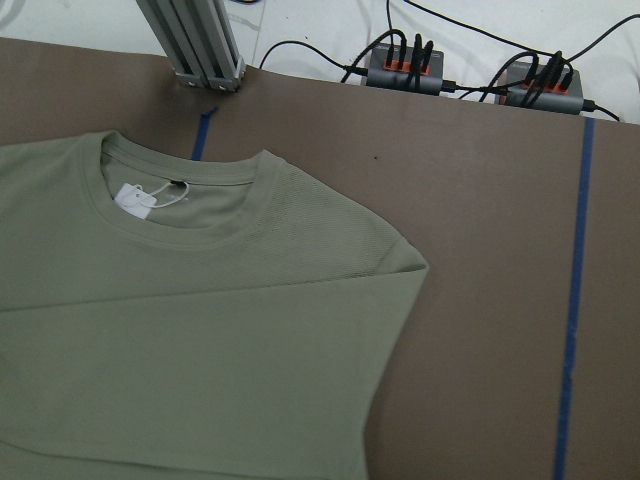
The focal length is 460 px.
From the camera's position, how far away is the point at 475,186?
0.472 metres

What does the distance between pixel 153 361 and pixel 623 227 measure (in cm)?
48.1

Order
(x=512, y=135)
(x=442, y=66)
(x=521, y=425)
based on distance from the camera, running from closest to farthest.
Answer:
(x=521, y=425), (x=512, y=135), (x=442, y=66)

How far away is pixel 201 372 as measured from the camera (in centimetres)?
44.0

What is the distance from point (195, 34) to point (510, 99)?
0.373 meters

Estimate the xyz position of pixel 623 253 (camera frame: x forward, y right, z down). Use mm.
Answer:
(457, 299, 15)

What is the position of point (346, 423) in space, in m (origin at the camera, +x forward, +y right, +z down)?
(0.430, 0.023, 0.172)

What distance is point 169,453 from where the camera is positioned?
426 millimetres

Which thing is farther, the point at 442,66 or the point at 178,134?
the point at 442,66

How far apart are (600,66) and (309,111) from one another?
40.6 cm

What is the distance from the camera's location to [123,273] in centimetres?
45.9

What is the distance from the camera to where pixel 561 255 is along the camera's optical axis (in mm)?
458

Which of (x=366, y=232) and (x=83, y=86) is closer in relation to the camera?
(x=366, y=232)

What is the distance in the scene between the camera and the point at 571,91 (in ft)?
1.843

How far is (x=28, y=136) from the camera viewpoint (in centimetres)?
48.8

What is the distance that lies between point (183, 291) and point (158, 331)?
44 mm

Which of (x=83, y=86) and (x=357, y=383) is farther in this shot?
(x=83, y=86)

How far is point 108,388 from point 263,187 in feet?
0.800

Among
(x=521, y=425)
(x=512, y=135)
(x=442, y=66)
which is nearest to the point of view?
(x=521, y=425)

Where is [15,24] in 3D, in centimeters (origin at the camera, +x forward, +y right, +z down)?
(62.5, -41.6, -29.1)

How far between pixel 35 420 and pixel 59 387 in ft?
0.118

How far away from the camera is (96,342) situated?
17.57 inches

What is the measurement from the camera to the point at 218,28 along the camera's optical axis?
393mm
